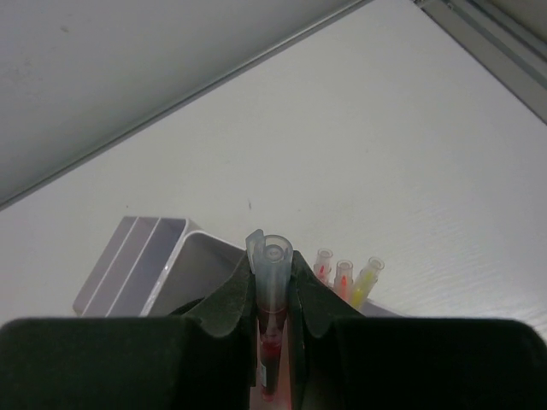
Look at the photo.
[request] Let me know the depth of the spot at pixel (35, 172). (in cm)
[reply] approx. 59.6 centimetres
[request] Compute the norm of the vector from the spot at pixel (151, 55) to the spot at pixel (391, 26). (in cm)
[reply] approx. 33.4 centimetres
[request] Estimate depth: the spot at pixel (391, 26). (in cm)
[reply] approx. 40.4 centimetres
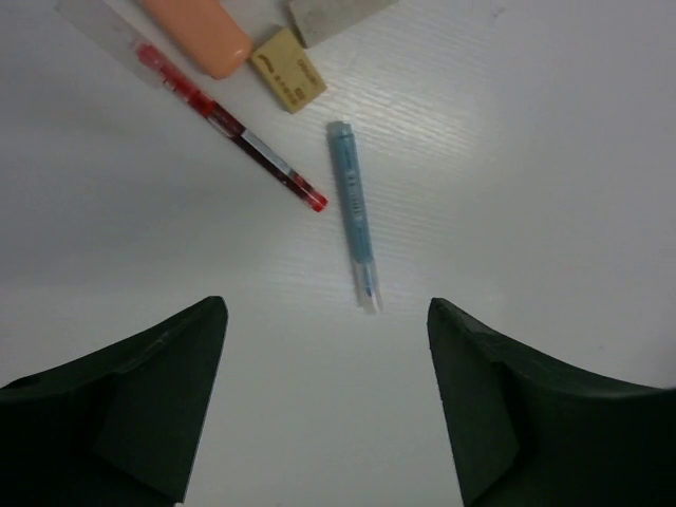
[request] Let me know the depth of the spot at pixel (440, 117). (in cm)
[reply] approx. 22.8 centimetres
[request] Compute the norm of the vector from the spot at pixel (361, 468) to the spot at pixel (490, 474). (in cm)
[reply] approx. 28.3 centimetres
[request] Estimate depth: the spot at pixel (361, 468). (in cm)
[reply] approx. 34.0 centimetres
